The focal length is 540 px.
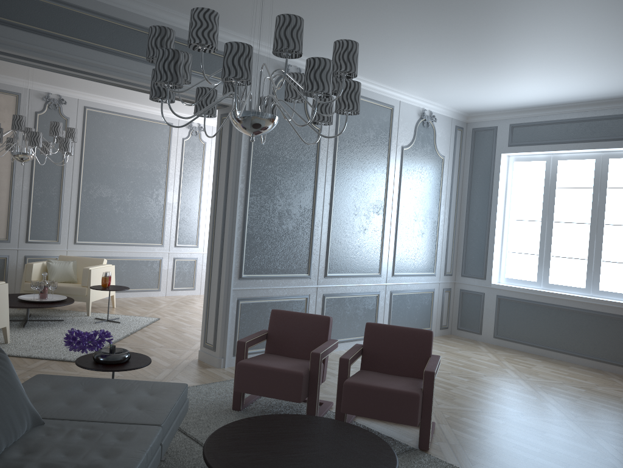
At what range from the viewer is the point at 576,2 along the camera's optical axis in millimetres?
3325

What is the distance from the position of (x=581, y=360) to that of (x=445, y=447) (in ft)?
10.3

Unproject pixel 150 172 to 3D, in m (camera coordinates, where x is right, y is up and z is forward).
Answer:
(-2.34, 0.75, 7.84)

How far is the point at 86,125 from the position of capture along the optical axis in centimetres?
720

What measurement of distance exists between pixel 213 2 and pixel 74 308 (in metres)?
4.43

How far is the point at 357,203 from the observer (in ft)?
18.1

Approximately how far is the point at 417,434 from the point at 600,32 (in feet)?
9.87

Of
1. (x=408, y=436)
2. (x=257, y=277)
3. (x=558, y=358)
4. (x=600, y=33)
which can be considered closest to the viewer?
(x=408, y=436)

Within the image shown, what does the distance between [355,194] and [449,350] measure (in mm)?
2007

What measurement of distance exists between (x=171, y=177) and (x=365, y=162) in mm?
3659

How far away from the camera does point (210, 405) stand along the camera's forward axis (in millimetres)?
3577

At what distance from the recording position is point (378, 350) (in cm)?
357

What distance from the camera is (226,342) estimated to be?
14.8 ft

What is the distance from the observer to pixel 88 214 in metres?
7.28

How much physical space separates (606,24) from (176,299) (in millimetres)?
6301

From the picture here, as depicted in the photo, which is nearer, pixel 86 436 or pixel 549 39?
pixel 86 436

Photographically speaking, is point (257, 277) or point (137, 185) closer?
point (257, 277)

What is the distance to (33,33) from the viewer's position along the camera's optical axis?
3.42 metres

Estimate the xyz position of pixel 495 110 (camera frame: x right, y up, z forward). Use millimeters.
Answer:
(2167, 1340, 6352)

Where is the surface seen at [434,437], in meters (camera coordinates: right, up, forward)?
(0.76, -1.32, 3.35)

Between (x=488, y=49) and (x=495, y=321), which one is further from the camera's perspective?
(x=495, y=321)

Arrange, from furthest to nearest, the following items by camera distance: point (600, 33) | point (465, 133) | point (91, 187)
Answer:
point (91, 187)
point (465, 133)
point (600, 33)

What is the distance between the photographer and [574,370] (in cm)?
538
